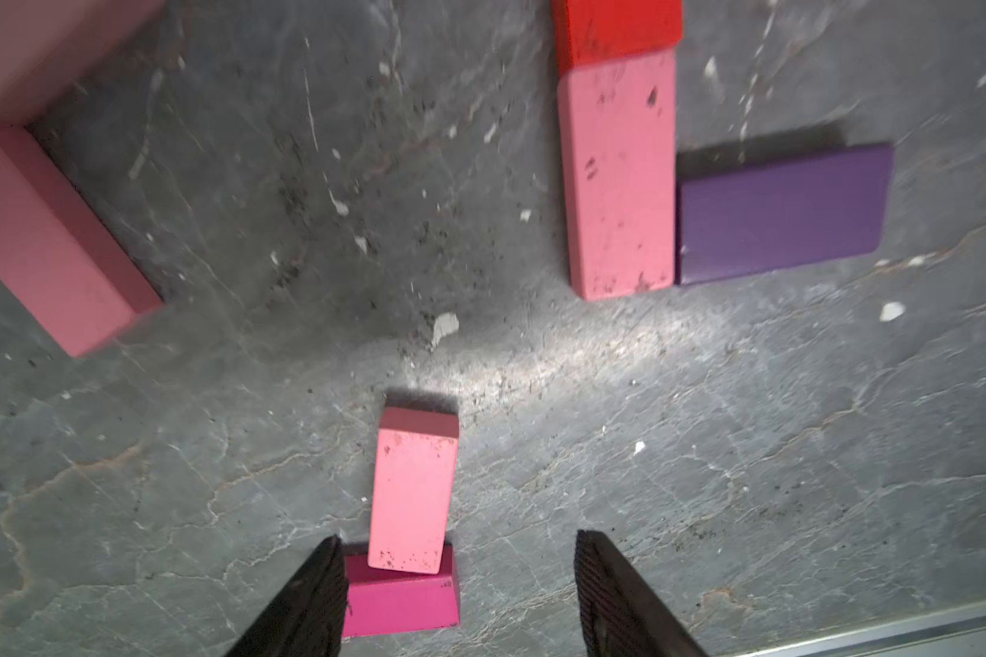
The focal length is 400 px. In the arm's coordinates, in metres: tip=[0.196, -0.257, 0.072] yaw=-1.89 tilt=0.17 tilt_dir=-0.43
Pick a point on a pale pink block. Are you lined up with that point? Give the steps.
Pale pink block: pixel (7, 52)
Going straight down, the gripper lands at: (459, 450)
Gap right in the picture ≈ -0.118 m
Gap up in the picture ≈ 0.115 m
Picture right, in the arm's axes = (cos(yaw), sin(yaw)) = (cos(-1.89), sin(-1.89)) = (-0.314, -0.949)
Picture up, in the arm's axes = (-sin(yaw), cos(yaw)) = (0.949, -0.314)
Move = gap right × picture right + gap up × picture up = -0.118 × (-0.314, -0.949) + 0.115 × (0.949, -0.314) = (0.146, 0.076) m
New position = tip + move = (0.196, -0.257) + (0.146, 0.076) = (0.342, -0.181) m
Length of the move = √(0.146² + 0.076²) = 0.165 m
Lined up (within 0.02 m)? 0.165 ≥ 0.02, so no
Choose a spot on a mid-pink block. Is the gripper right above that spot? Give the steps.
Mid-pink block: pixel (614, 97)
Going straight down, the gripper lands at: (459, 450)
Gap right in the picture ≈ 0.043 m
Gap up in the picture ≈ 0.104 m
Picture right, in the arm's axes = (cos(yaw), sin(yaw)) = (cos(-1.89), sin(-1.89)) = (-0.314, -0.949)
Picture up, in the arm's axes = (-sin(yaw), cos(yaw)) = (0.949, -0.314)
Move = gap right × picture right + gap up × picture up = 0.043 × (-0.314, -0.949) + 0.104 × (0.949, -0.314) = (0.085, -0.073) m
New position = tip + move = (0.196, -0.257) + (0.085, -0.073) = (0.281, -0.330) m
Length of the move = √(0.085² + (-0.073)²) = 0.112 m
Lined up (within 0.02 m)? 0.112 ≥ 0.02, so no
